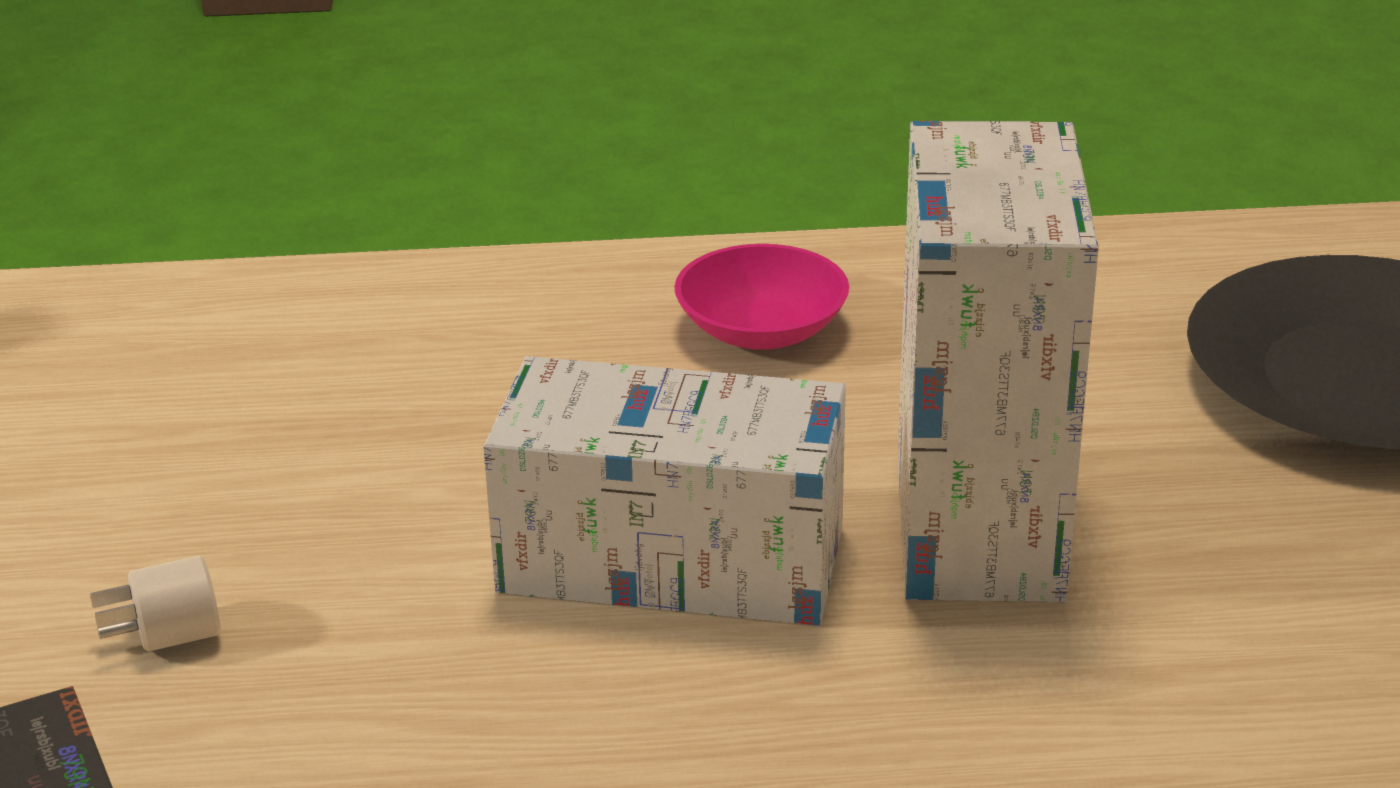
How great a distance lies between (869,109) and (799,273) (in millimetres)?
2114

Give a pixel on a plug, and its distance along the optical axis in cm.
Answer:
[161,605], 86.2 cm

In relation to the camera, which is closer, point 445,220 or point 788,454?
point 788,454

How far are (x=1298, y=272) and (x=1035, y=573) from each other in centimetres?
27.1

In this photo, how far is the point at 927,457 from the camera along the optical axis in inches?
33.79

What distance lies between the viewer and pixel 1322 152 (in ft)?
9.95

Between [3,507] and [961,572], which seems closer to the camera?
[961,572]

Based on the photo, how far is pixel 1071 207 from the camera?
2.722 feet

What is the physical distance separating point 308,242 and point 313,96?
0.42m

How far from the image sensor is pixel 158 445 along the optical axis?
995mm

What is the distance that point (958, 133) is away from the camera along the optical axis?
2.891 ft

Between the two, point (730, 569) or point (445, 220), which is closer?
point (730, 569)

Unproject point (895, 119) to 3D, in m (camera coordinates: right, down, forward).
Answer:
(0.268, -0.376, 3.136)

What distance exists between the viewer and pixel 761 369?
3.410 feet

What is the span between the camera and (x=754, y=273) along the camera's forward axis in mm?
1089

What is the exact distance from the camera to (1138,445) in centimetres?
98.3

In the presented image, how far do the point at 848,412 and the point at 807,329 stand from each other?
4.7 centimetres

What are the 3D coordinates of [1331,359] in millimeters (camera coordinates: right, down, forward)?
(284, -16, 1031)
